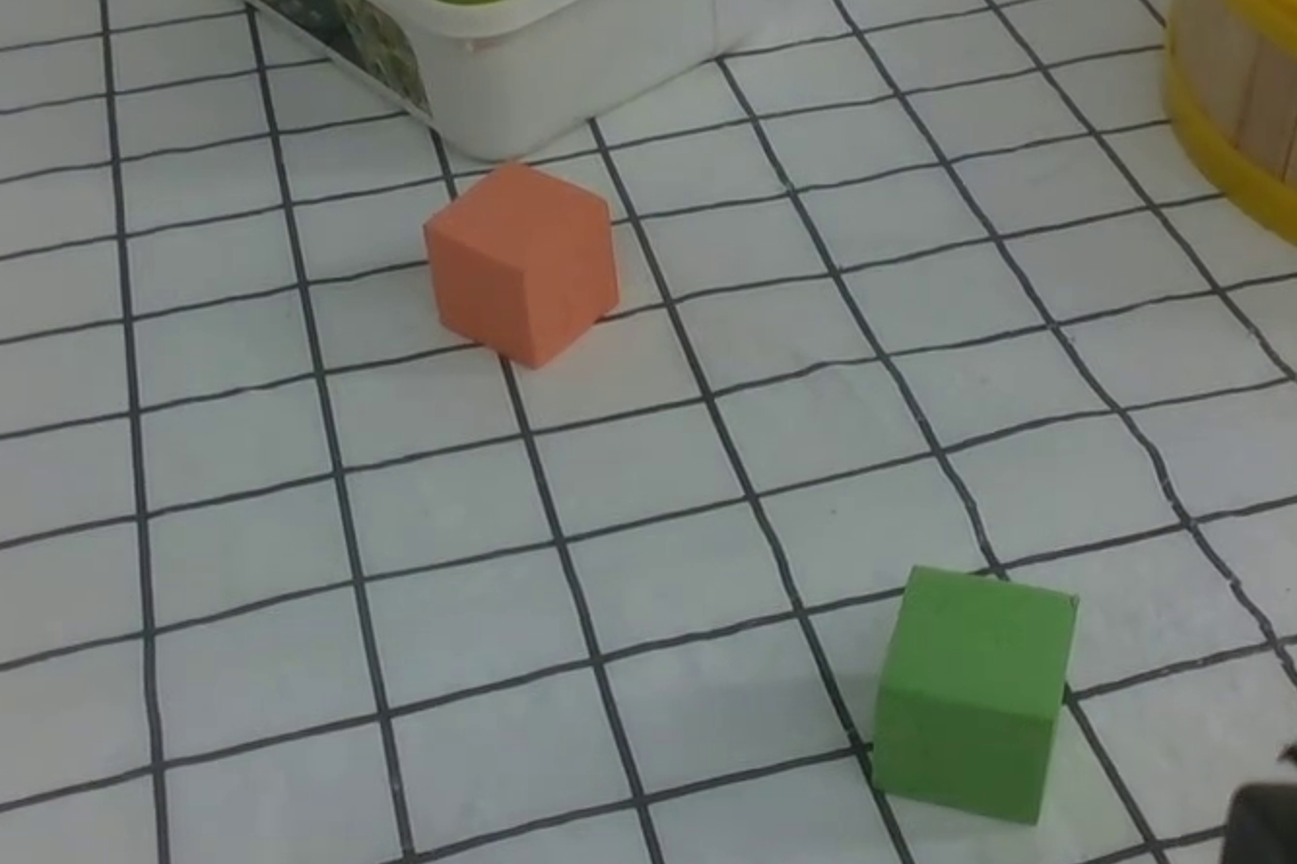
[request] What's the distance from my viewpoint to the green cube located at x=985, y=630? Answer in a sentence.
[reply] The green cube located at x=985, y=630 appears at a camera distance of 13.7 inches.
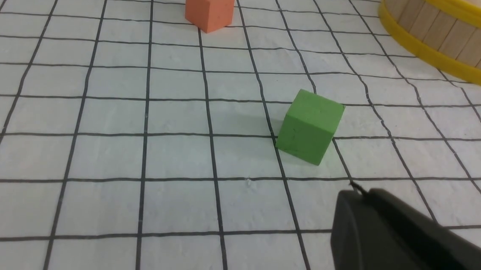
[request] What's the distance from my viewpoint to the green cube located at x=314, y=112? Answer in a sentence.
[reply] The green cube located at x=314, y=112 appears at a camera distance of 10.5 inches.
